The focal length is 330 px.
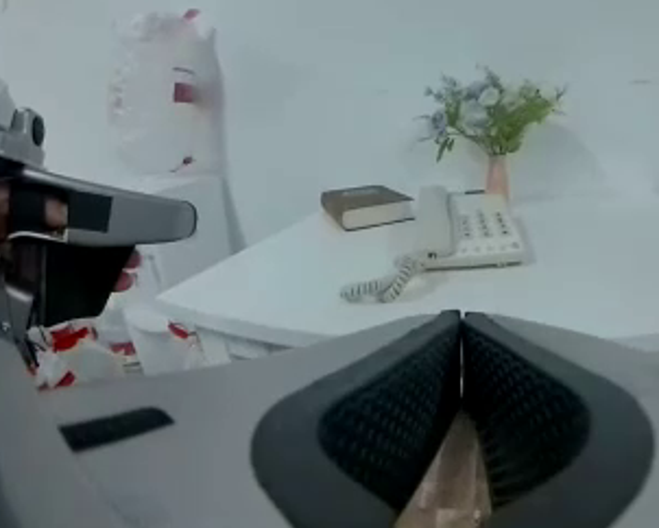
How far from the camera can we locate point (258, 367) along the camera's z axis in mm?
91

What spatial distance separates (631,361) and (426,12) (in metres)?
0.920

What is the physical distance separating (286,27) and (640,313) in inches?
42.80

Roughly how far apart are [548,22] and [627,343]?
783 mm

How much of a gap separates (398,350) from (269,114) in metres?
1.030

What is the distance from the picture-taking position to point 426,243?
1.451ft

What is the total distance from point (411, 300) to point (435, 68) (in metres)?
0.643

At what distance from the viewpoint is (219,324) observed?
44.5cm

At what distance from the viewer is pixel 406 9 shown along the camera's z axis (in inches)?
27.12

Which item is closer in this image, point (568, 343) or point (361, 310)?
point (568, 343)

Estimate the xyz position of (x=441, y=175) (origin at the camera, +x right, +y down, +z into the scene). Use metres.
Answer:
(0.288, -0.227, 0.818)

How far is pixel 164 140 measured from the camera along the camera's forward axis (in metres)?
0.981

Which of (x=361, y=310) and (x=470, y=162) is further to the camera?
(x=470, y=162)

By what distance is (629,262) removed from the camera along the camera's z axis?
34.9cm

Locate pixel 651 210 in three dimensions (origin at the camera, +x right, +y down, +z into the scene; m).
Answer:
(0.688, -0.069, 0.493)

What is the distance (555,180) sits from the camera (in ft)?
2.250

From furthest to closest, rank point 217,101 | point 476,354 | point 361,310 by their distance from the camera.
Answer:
point 217,101 > point 361,310 > point 476,354

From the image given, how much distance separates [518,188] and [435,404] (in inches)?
31.87

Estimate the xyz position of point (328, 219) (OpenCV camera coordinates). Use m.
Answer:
(-0.004, -0.103, 0.801)

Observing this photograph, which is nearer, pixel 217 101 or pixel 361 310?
pixel 361 310

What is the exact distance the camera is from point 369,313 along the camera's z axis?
39.8 cm

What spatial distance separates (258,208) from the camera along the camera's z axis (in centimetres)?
112.1

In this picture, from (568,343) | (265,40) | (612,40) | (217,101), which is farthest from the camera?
(217,101)
